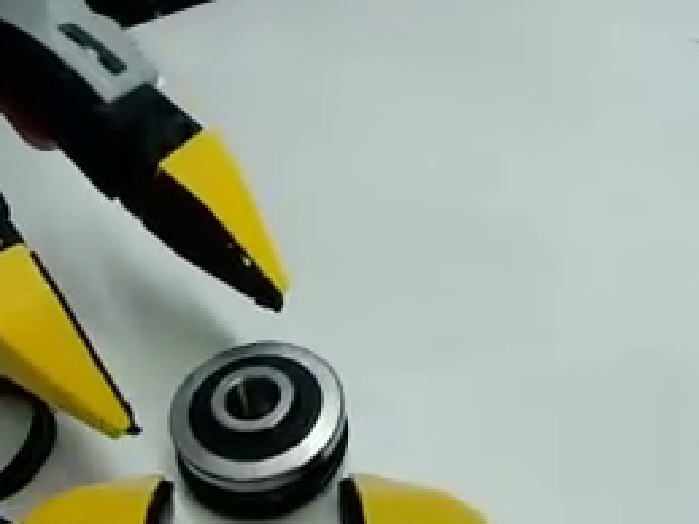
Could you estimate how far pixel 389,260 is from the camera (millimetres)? Along the camera's viewing axis, pixel 389,260 is 195 mm out.
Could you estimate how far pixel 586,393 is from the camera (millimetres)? Along the camera's viewing axis, pixel 586,393 is 143 mm out.
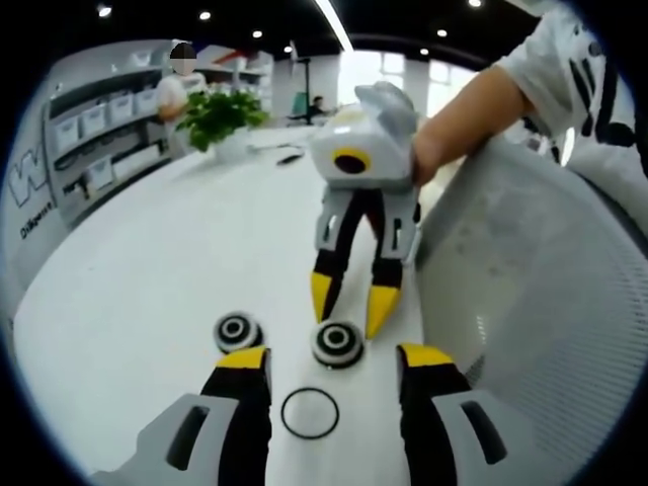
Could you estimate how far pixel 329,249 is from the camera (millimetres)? Along the camera's viewing axis, pixel 329,249 is 188 mm out.
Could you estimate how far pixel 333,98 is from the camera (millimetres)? Along the camera's viewing axis, pixel 333,98 is 3895 mm out.
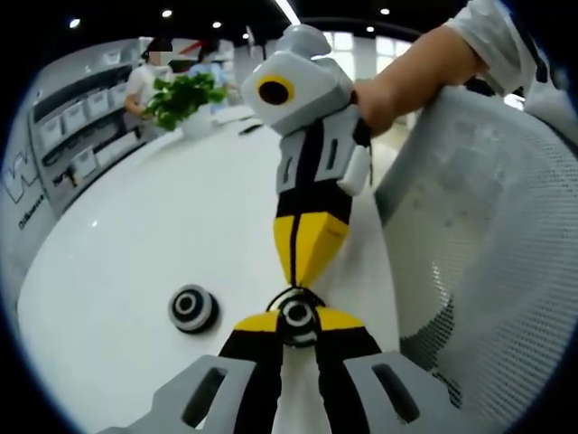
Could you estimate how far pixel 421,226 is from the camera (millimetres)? Along the camera's viewing axis, pixel 421,226 is 189 mm out.
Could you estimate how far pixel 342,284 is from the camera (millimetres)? Along the camera's viewing axis, pixel 342,284 is 157 mm out.
